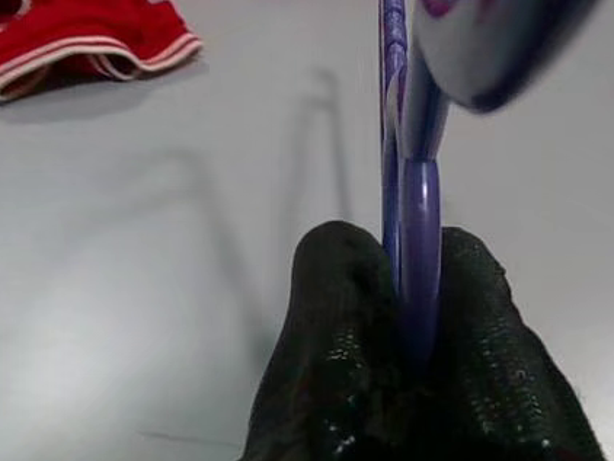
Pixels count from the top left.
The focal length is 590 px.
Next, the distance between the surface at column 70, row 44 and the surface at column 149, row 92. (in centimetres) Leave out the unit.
4.0
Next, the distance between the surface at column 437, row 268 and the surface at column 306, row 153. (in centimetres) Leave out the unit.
19.9
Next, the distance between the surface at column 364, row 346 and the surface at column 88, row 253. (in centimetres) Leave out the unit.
15.9
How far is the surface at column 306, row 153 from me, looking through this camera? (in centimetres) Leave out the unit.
26.2
